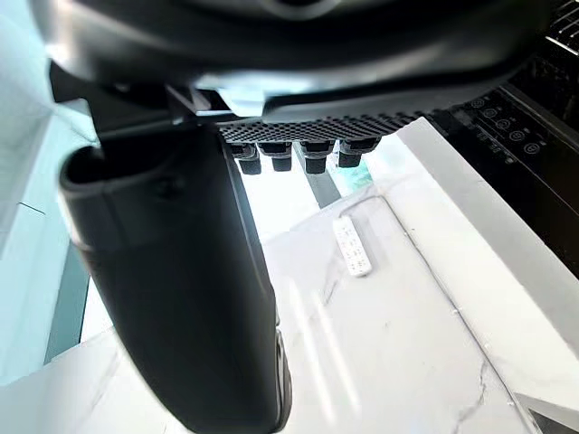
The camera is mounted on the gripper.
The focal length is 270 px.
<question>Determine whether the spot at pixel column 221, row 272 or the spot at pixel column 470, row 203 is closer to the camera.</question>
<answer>the spot at pixel column 221, row 272</answer>
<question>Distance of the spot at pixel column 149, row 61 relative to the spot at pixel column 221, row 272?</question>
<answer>3.9 centimetres</answer>
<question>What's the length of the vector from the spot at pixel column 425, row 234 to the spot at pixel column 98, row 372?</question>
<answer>98.6 centimetres</answer>
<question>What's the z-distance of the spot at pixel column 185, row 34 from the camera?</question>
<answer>4.1 centimetres</answer>
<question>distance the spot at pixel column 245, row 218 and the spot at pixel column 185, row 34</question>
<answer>3.6 centimetres</answer>
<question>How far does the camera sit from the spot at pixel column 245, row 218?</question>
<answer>6.4 centimetres</answer>
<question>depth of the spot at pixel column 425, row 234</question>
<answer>56.8 centimetres</answer>
